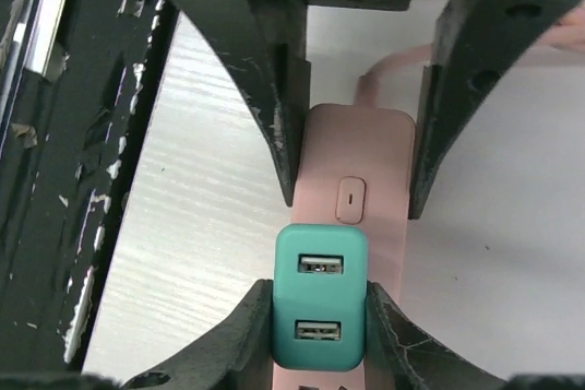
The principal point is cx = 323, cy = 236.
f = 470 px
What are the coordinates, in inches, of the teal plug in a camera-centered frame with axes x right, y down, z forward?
[0.0, 0.2, 5.0]

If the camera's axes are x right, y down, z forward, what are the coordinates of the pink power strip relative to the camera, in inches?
[0.5, -1.2, 7.1]

